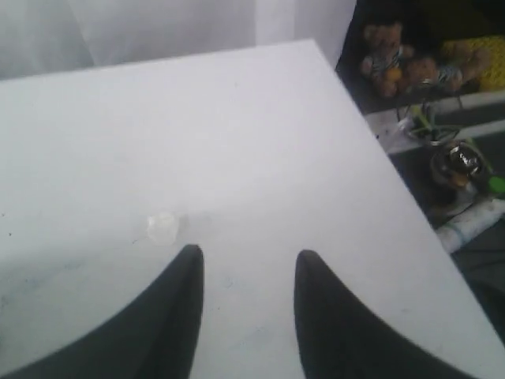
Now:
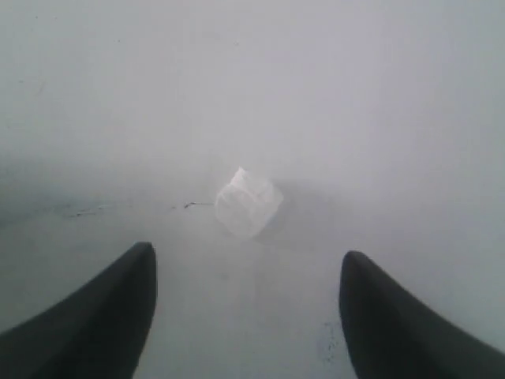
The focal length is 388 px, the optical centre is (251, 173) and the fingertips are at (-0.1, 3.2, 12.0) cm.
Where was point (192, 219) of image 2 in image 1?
[138, 247]
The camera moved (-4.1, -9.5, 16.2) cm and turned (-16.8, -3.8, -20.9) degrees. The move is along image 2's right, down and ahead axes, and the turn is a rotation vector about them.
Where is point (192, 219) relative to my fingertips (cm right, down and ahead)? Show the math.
Same point in image 1: (138, 247)
Lens distortion: small
With the camera's turn undone = (138, 247) rotated by (16.8, 3.8, 20.9) degrees = (167, 94)
Shift in y = 94 - 219 = -125 px
Pixels from centre = 94 - 173 = -79 px
Depth = (focal length * move down - pixels from centre * move ahead) / shift = (388 * (-9.5) - (-79) * 16.2) / (-125) = (-3686 - (-1279.8)) / (-125) = -2406.2 / (-125) = 19.2 cm
Right of the camera = (x - centre x) * depth / focal length = (192 - 251) * 19.2 / 388 = -2.9 cm
Down from the camera = (y - centre y) * depth / focal length = (219 - 173) * 19.2 / 388 = 2.3 cm
Offset = (right, down, depth) - fingertips = (-2.9, 2.3, 19.2) - (-0.1, 3.2, 12.0) = (-2.8, -0.9, 7.2) cm
Between the fingers? no
